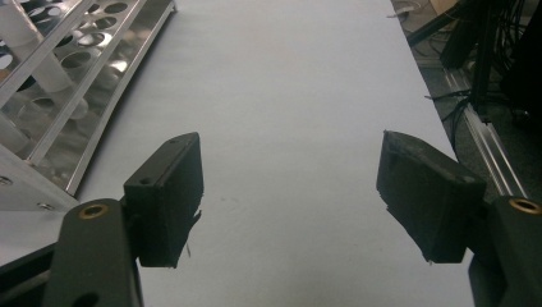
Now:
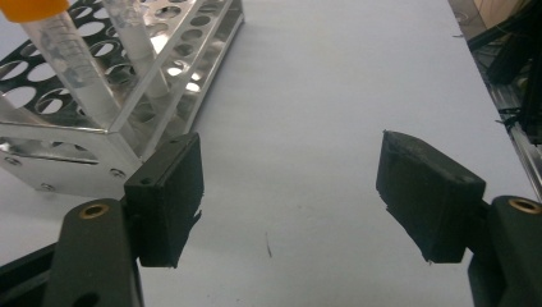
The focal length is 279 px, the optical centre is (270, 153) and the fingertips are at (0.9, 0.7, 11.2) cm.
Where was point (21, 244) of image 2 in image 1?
out of view
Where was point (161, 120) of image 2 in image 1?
[58, 116]
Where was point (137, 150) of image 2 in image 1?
[23, 152]
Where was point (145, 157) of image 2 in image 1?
[35, 159]
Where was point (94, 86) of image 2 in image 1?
out of view
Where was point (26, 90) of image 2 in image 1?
out of view
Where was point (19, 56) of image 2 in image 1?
out of view
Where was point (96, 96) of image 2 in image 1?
out of view
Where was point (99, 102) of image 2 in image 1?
out of view
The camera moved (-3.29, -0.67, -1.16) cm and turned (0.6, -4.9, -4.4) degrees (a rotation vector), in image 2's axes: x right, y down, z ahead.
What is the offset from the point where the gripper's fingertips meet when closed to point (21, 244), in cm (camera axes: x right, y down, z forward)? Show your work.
Match in image 1: out of view, so can't triangulate
Depth ≈ 17.4 cm
Right of the camera ≈ -15.7 cm
Down from the camera ≈ 5.8 cm
Offset = (right, down, depth) − fingertips = (-15.7, 5.8, 17.4) − (0.9, 0.7, 11.2) = (-16.6, 5.1, 6.2) cm
Between the fingers? no
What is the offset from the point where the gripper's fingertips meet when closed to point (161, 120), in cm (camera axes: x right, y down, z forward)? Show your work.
Match in image 1: (58, 116)
Lens distortion: small
Corrected for the turn = (58, 116) rotated by (-0.6, 4.9, 4.4) degrees = (97, 107)
Disparity in x = 97 − 161 = -64 px
Pixels from centre = 97 − 270 = -173 px
Depth = (focal length × move right − pixels from centre × move ahead) ÷ disparity = (279 × (-3.29) − (-173) × (-1.16)) ÷ (-64) = (-917.91 − 200.68) ÷ (-64) = -1118.59 ÷ (-64) = 17.5 cm
Right of the camera = (x − centre x) × depth ÷ focal length = (161 − 270) × 17.5 ÷ 279 = -6.8 cm
Down from the camera = (y − centre y) × depth ÷ focal length = (120 − 153) × 17.5 ÷ 279 = -2.1 cm
Offset = (right, down, depth) − fingertips = (-6.8, -2.1, 17.5) − (0.9, 0.7, 11.2) = (-7.7, -2.8, 6.3) cm
Between the fingers? no
